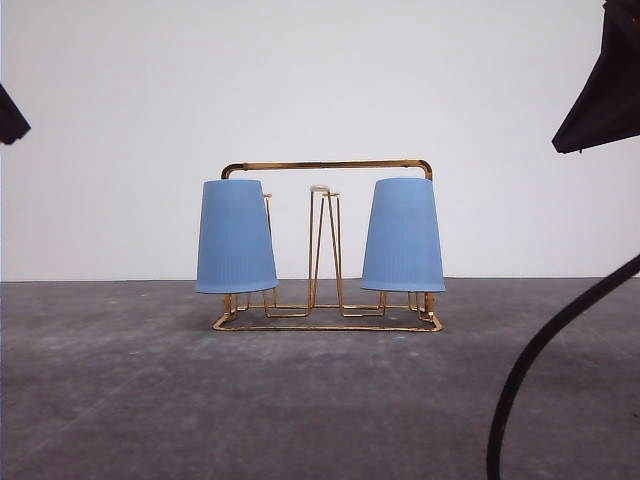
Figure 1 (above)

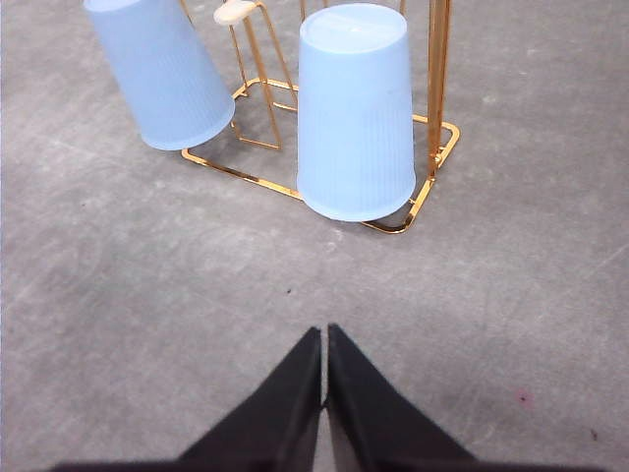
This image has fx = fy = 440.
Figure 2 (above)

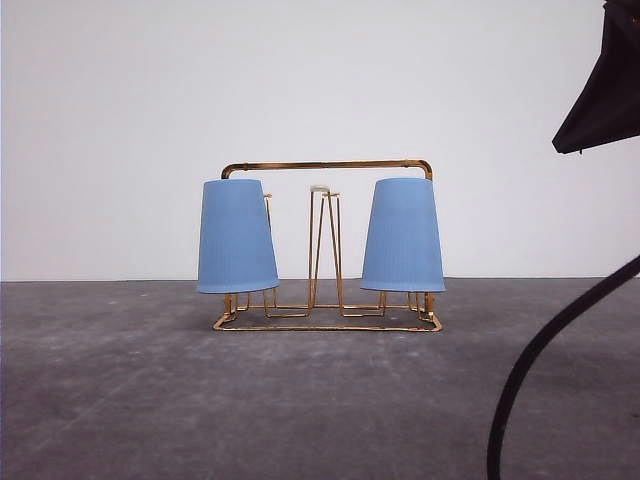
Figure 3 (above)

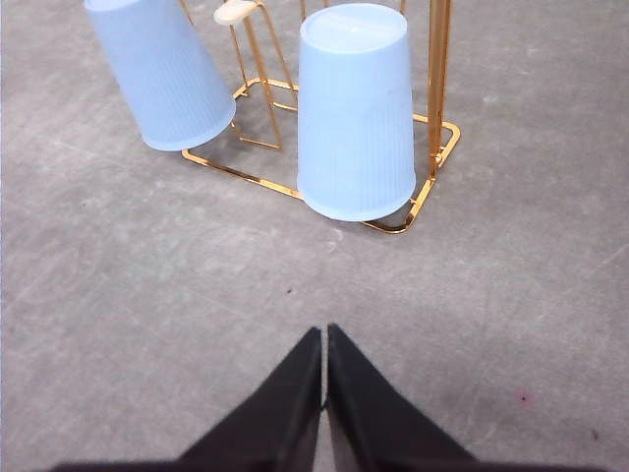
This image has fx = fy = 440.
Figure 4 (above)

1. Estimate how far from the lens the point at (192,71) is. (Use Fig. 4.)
roughly 32.3 centimetres
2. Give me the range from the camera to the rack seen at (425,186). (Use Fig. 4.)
roughly 34.6 centimetres
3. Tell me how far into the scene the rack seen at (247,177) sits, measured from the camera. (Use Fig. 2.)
roughly 38.3 centimetres
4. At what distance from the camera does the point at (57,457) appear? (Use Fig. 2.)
roughly 26.2 centimetres
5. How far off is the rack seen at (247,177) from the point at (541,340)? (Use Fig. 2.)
roughly 25.4 centimetres
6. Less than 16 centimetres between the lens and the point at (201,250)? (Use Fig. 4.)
nope
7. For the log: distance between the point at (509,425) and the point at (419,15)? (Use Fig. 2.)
roughly 43.8 centimetres
